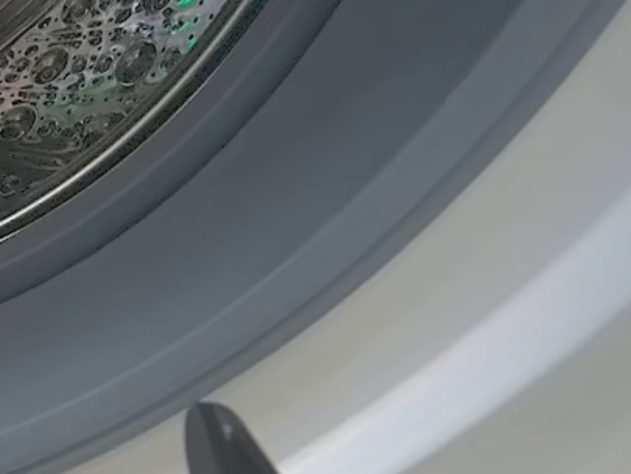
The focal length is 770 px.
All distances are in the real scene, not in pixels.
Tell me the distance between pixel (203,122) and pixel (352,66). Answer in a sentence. The real-world distance between pixel (203,122) and pixel (352,66) is approximately 1.6 inches.
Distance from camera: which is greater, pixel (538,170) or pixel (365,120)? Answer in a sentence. Of pixel (538,170) and pixel (365,120), the one sitting further away is pixel (538,170).
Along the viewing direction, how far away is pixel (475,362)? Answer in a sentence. The range from the camera to pixel (475,362) is 9.8 inches.
